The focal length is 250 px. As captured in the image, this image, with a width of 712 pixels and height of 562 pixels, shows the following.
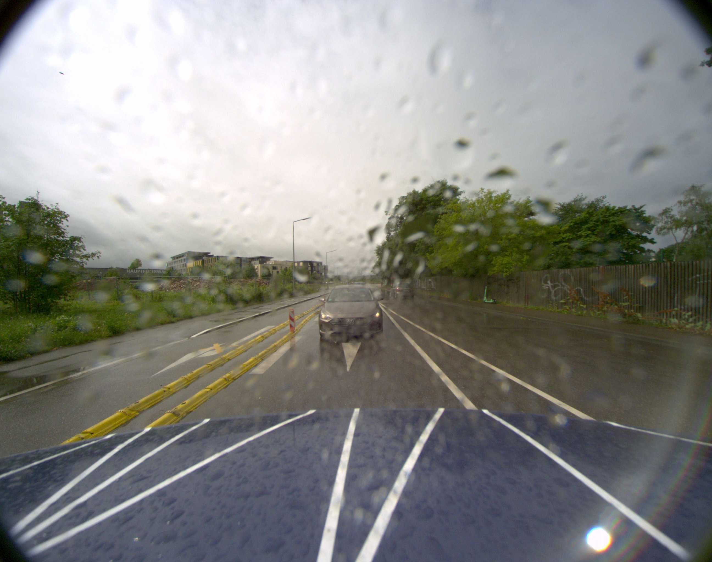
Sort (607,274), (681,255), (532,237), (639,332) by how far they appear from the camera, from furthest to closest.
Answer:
(681,255)
(532,237)
(607,274)
(639,332)

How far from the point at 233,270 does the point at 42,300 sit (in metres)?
61.5

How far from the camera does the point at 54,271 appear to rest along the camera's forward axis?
11.9 metres

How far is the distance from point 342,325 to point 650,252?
68028 mm

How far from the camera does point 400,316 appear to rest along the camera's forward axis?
12035 millimetres

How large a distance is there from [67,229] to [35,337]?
29.6 ft

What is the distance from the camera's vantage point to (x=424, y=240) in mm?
23572

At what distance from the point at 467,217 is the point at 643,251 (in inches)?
2123

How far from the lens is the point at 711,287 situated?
23.1 feet

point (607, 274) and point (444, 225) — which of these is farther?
point (444, 225)

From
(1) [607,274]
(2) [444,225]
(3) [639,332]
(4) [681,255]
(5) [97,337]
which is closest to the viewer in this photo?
(5) [97,337]

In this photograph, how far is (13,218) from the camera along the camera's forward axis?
10.3 meters

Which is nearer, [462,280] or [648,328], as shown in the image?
[648,328]

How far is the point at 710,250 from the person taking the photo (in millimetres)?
47192

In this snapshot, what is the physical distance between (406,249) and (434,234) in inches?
189

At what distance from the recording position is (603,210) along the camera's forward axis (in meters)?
47.5

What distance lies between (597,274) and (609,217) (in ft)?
193

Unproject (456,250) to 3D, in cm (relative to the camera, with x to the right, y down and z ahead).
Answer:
(694, -233, 1755)

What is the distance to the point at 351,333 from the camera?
6476 mm

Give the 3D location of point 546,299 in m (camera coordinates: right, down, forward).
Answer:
(9.60, 0.81, 12.71)

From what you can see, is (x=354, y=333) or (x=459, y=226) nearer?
(x=354, y=333)

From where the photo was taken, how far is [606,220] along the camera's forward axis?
49280 millimetres

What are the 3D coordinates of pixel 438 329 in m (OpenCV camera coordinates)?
(2.89, 1.61, 8.87)
